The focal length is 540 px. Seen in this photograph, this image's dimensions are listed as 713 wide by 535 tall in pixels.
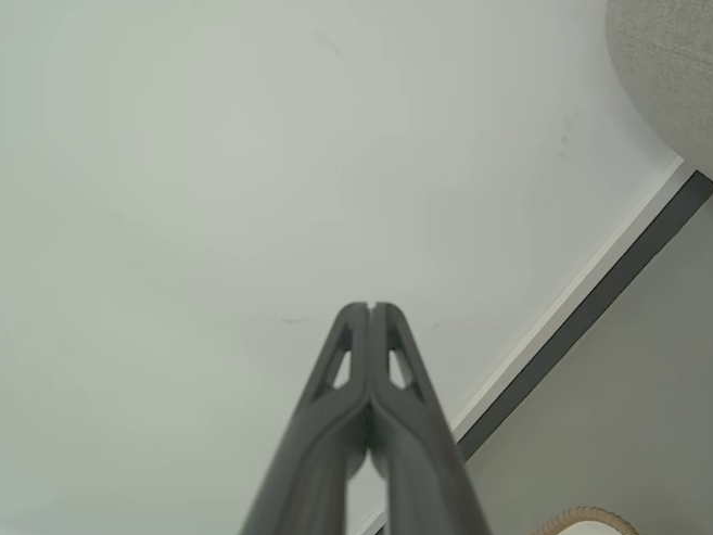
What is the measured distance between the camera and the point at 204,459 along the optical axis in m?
0.83

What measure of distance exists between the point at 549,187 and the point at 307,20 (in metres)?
0.33

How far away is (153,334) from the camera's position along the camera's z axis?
2.290 feet

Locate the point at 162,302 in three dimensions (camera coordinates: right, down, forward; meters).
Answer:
(-0.244, 0.044, 0.674)

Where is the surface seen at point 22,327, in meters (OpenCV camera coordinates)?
(-0.426, 0.076, 0.684)

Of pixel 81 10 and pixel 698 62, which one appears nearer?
pixel 698 62

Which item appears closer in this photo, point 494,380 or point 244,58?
point 244,58

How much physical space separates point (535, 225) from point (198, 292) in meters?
0.42

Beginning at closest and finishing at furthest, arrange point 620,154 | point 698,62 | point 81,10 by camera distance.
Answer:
point 698,62
point 81,10
point 620,154

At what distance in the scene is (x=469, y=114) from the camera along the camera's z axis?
57.0 centimetres

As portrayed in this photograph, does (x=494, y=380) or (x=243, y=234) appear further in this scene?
(x=494, y=380)

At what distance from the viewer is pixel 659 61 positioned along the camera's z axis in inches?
12.83

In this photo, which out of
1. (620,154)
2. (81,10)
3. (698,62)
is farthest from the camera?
(620,154)

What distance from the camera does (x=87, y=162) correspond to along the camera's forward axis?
579mm

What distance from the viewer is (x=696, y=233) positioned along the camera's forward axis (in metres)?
0.63

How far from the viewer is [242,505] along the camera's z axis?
2.908 ft

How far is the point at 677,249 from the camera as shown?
25.34 inches

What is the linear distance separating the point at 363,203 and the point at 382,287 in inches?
4.62

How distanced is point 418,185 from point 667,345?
0.35 m

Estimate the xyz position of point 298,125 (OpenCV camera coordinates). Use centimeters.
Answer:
(-6.1, -15.0, 56.8)

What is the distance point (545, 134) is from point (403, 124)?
160 millimetres

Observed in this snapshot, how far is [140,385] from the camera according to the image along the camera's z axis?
742mm

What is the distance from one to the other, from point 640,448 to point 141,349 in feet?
2.06
